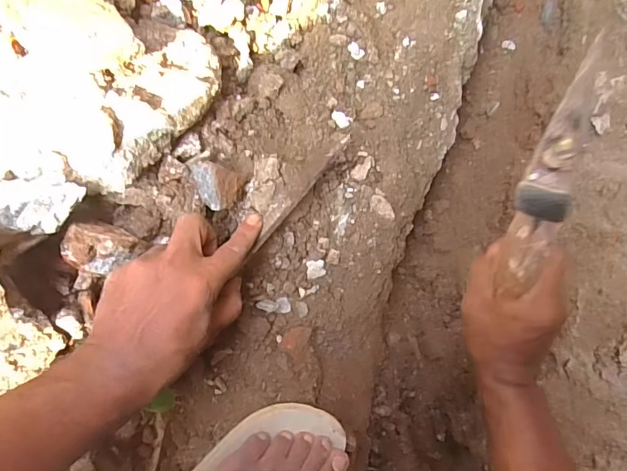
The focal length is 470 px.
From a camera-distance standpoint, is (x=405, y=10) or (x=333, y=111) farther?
(x=405, y=10)

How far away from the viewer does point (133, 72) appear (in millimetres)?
375

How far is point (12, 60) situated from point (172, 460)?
1.191 ft

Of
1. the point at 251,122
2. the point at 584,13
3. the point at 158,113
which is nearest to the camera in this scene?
the point at 158,113

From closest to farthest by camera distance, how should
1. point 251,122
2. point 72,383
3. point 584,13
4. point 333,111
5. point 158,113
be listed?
1. point 72,383
2. point 158,113
3. point 251,122
4. point 333,111
5. point 584,13

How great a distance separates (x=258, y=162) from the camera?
411mm

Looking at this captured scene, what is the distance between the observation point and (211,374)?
439 millimetres

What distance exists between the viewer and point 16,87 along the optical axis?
1.186 ft

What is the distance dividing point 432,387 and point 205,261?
47.0cm

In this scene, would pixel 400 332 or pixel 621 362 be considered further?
pixel 400 332

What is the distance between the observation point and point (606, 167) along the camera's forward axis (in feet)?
1.784

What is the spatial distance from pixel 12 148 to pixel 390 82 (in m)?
0.360

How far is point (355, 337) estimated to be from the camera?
0.543 m

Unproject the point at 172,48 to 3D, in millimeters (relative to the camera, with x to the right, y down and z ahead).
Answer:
(-121, -159, 397)

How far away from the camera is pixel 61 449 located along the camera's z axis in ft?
0.882

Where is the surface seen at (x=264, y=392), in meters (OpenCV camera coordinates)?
(-0.049, 0.157, 0.467)

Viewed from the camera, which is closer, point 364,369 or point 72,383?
point 72,383

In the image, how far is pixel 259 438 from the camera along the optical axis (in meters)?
0.430

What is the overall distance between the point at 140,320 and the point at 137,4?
282mm

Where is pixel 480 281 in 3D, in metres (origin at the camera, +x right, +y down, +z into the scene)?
(0.140, 0.039, 0.390)

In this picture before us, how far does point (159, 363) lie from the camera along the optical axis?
1.047ft

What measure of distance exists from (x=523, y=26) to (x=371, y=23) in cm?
34.7

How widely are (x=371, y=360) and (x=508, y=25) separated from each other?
555mm
